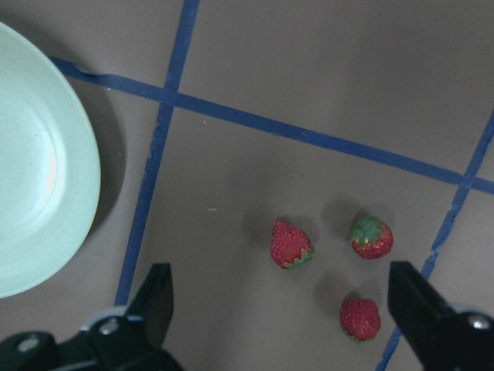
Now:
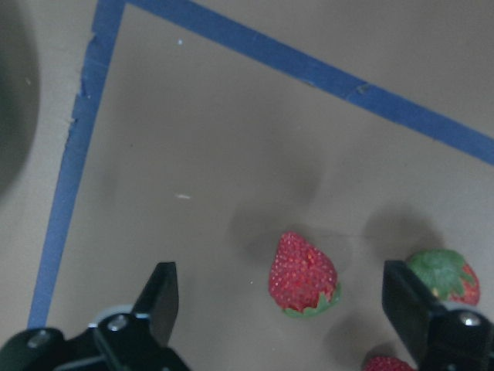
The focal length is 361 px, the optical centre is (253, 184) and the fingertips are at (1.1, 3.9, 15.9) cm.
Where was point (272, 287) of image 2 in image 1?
[273, 253]
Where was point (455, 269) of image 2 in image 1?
[375, 225]
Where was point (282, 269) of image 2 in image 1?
[277, 241]
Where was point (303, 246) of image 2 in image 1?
[288, 226]
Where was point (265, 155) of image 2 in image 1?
[258, 177]
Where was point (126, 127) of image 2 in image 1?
[176, 172]
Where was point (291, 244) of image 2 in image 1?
[280, 227]
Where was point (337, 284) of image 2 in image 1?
[311, 246]
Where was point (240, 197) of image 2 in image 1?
[246, 204]
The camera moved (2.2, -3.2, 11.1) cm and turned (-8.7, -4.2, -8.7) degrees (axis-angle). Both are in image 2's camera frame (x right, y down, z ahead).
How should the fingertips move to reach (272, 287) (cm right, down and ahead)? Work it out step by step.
Match in image 1: (273, 253)
Lens distortion: small
Corrected for the turn = (273, 253) rotated by (8.7, 4.2, 8.7) degrees = (293, 202)
Parallax in y = 202 − 287 = -85 px
Pixels from centre = 202 − 184 = 18 px
Depth = (focal length × move down − pixels from centre × move ahead) ÷ parallax = (361 × (-3.2) − 18 × 11.1) ÷ (-85) = (-1155.2 − 199.8) ÷ (-85) = -1355 ÷ (-85) = 15.9 cm
Right of the camera = (x − centre x) × depth ÷ focal length = (272 − 253) × 15.9 ÷ 361 = 0.8 cm
Down from the camera = (y − centre y) × depth ÷ focal length = (287 − 184) × 15.9 ÷ 361 = 4.5 cm
From the fingertips = (right, down, depth) − fingertips = (0.8, 4.5, 15.9) − (1.1, 3.9, 15.9) = (-0.3, 0.6, 0.0) cm
Between the fingers? yes
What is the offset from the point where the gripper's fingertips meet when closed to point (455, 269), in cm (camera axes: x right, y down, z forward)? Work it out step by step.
Match in image 1: (375, 225)
Lens distortion: small
Corrected for the turn = (375, 225) rotated by (8.7, 4.2, 8.7) degrees = (400, 191)
Parallax in y = 191 − 269 = -78 px
Pixels from centre = 191 − 184 = 7 px
Depth = (focal length × move down − pixels from centre × move ahead) ÷ parallax = (361 × (-3.2) − 7 × 11.1) ÷ (-78) = (-1155.2 − 77.7) ÷ (-78) = -1232.9 ÷ (-78) = 15.8 cm
Right of the camera = (x − centre x) × depth ÷ focal length = (455 − 253) × 15.8 ÷ 361 = 8.8 cm
Down from the camera = (y − centre y) × depth ÷ focal length = (269 − 184) × 15.8 ÷ 361 = 3.7 cm
From the fingertips = (right, down, depth) − fingertips = (8.8, 3.7, 15.8) − (1.1, 3.9, 15.9) = (7.7, -0.2, -0.1) cm
Between the fingers? no
